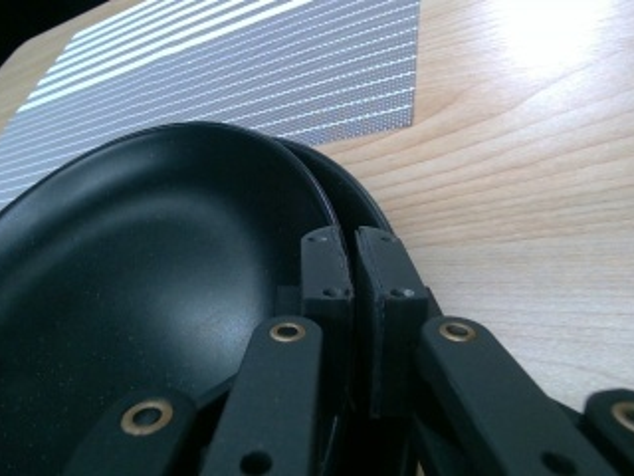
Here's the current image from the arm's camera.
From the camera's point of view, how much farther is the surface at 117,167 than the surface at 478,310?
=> 6.2 centimetres
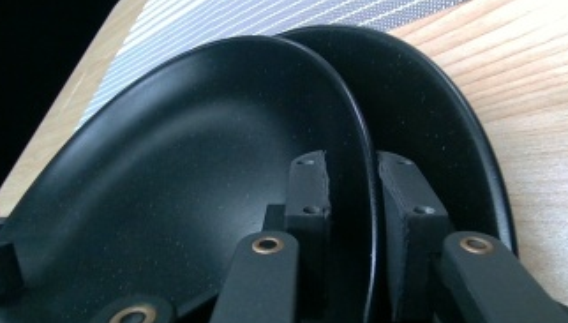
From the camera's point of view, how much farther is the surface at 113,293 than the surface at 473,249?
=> 11.7 centimetres
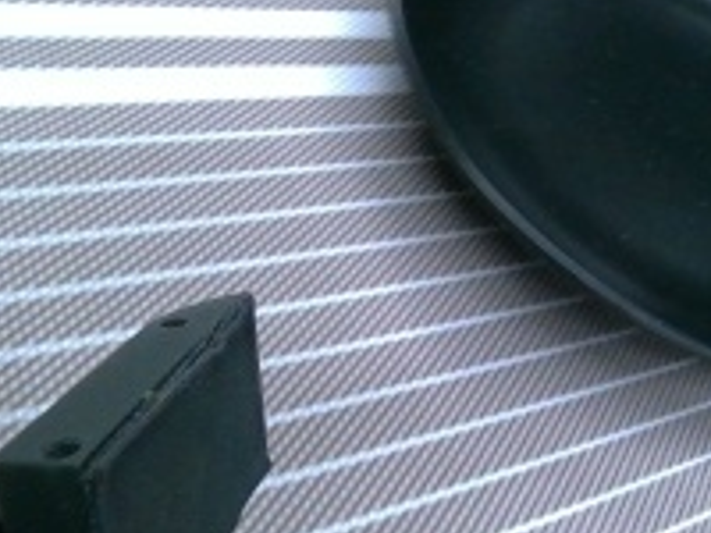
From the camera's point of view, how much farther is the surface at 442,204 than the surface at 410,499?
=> 4.7 centimetres
